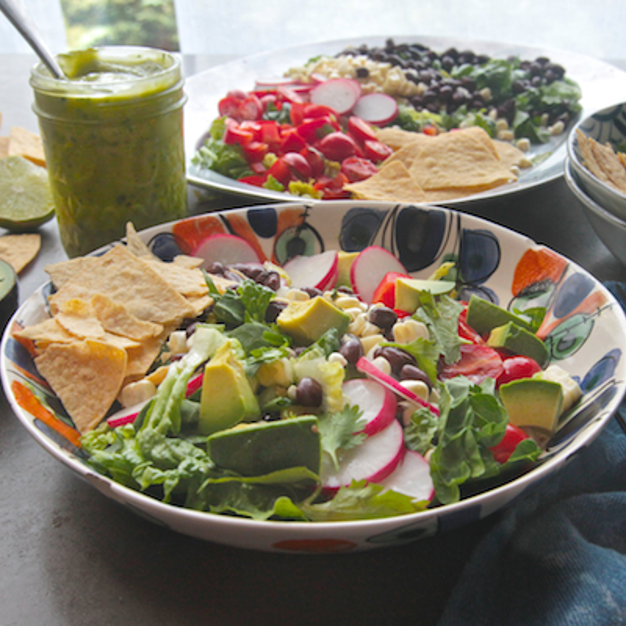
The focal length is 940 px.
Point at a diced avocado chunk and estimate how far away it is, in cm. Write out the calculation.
Location: (268, 446)
Opposite edges: (207, 451), (320, 442)
Apparent span = √((320 - 207)² + (451 - 442)²) = 113 px
Actual span ≈ 3.4 cm
Depth = focal length · actual span / apparent span = 940 · 3.4 / 113 = 28.3 cm
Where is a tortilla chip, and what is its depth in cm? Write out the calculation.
Location: (127, 287)
Opposite edges: (49, 268), (190, 305)
Apparent span = √((190 - 49)² + (305 - 268)²) = 146 px
Actual span ≈ 5.6 cm
Depth = focal length · actual span / apparent span = 940 · 5.6 / 146 = 36.1 cm
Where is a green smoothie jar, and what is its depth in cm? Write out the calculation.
Location: (113, 143)
Opposite edges: (110, 241), (115, 47)
Apparent span = √((115 - 110)² + (241 - 47)²) = 194 px
Actual span ≈ 8.6 cm
Depth = focal length · actual span / apparent span = 940 · 8.6 / 194 = 41.7 cm
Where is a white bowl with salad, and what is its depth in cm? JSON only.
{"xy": [324, 374], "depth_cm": 31.4}
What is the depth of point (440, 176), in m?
0.508
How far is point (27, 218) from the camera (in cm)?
49.4
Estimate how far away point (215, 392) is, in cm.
30.2
